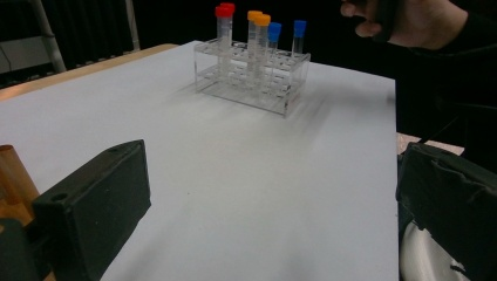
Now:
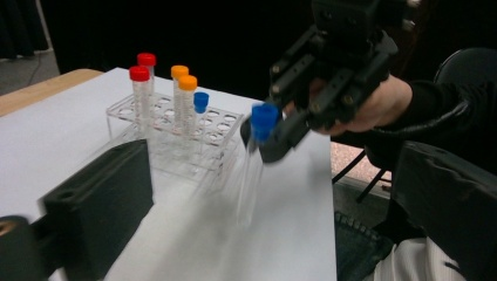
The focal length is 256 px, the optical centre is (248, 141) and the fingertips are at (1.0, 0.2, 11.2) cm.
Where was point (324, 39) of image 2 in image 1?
out of view
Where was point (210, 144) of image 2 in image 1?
[280, 72]
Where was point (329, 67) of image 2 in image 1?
out of view
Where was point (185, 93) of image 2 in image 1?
[260, 27]
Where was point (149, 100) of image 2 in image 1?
[229, 35]
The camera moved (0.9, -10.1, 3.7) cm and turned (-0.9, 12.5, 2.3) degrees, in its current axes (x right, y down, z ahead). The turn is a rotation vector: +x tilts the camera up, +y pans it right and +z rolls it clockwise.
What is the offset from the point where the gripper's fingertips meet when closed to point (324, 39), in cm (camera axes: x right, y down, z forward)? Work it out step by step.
Same point in image 1: out of view, so can't triangulate
Depth ≈ 20.7 cm
Right of the camera = (x − centre x) × depth / focal length = (324 − 248) × 20.7 / 256 = 6.1 cm
Down from the camera = (y − centre y) × depth / focal length = (39 − 141) × 20.7 / 256 = -8.2 cm
Offset = (right, down, depth) − fingertips = (6.1, -8.2, 20.7) − (1.0, 0.2, 11.2) = (5.1, -8.4, 9.5) cm
Between the fingers? no
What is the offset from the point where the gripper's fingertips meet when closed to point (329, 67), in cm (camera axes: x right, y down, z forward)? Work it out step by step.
Same point in image 1: out of view, so can't triangulate
Depth ≈ 20.5 cm
Right of the camera = (x − centre x) × depth / focal length = (329 − 248) × 20.5 / 256 = 6.5 cm
Down from the camera = (y − centre y) × depth / focal length = (67 − 141) × 20.5 / 256 = -5.9 cm
Offset = (right, down, depth) − fingertips = (6.5, -5.9, 20.5) − (1.0, 0.2, 11.2) = (5.5, -6.1, 9.3) cm
Between the fingers? no
